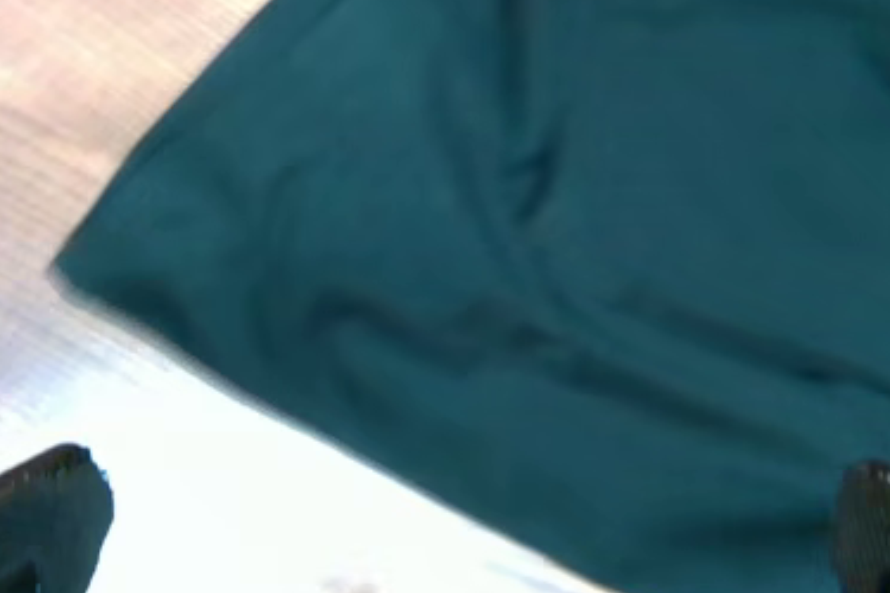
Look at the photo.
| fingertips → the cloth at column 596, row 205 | 0.306 m. |
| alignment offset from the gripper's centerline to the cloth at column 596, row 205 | 0.064 m to the right, 0.095 m down. |
